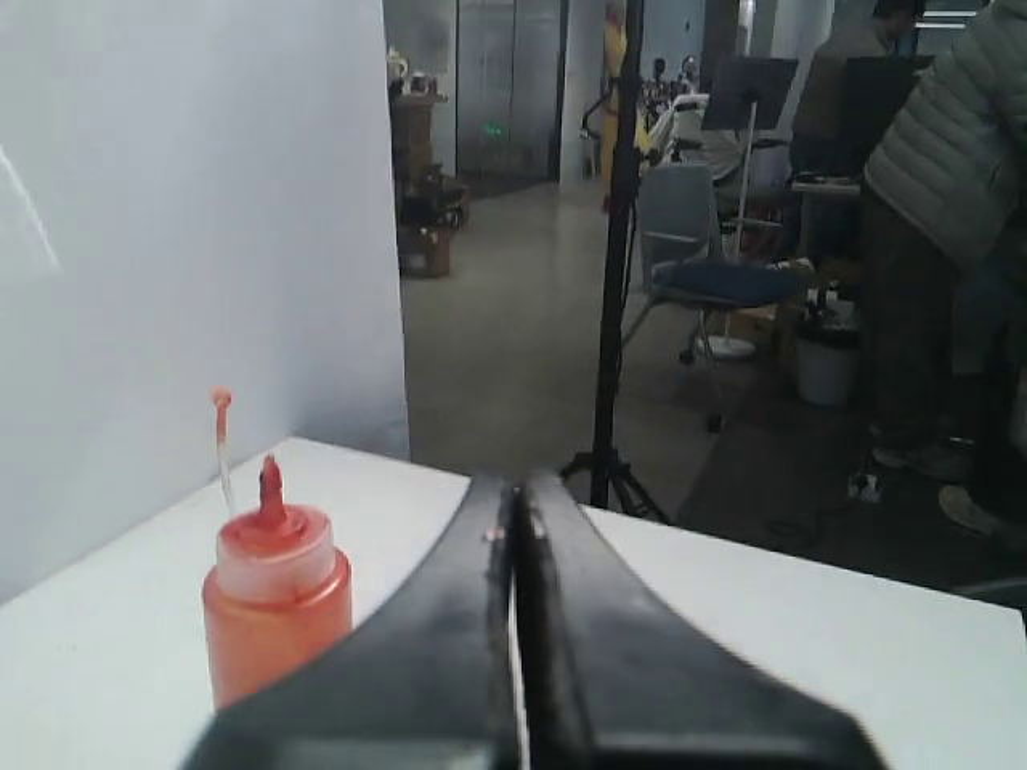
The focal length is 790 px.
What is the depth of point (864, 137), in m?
3.890
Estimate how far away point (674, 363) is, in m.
3.953
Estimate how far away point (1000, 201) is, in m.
2.413
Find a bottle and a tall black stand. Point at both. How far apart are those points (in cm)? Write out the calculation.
Bottle: pixel (276, 592), depth ≈ 36.6 cm
Tall black stand: pixel (612, 474), depth ≈ 176.3 cm
Gap across the image ≈ 37.2 cm
Depth gap = 176.3 − 36.6 = 139.7 cm
Distance = √(gap across the image² + depth gap²) = √(37.2² + 139.7²) = 144.6 cm
